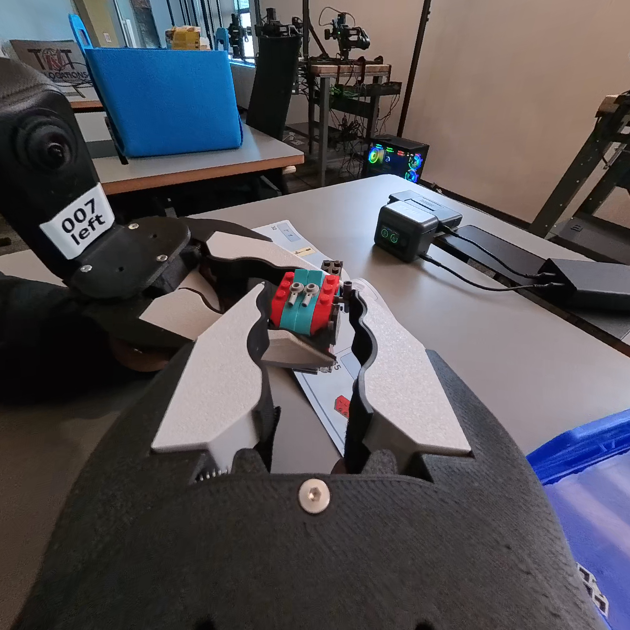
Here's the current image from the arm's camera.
<question>How far is the booklet at (x=327, y=409) from me, looking through this camera? Tell me briefly.</question>
<answer>Approximately 22.4 cm.</answer>
<question>How much distance separates the camera from the build at (x=306, y=303)? Tell me briefly.</question>
<answer>I'd say 13.3 cm.</answer>
<question>Who's farther from the camera here, the power pack at (x=405, y=232) or the black brick at (x=332, y=265)? Tell me briefly.</question>
<answer>The power pack, by depth.</answer>
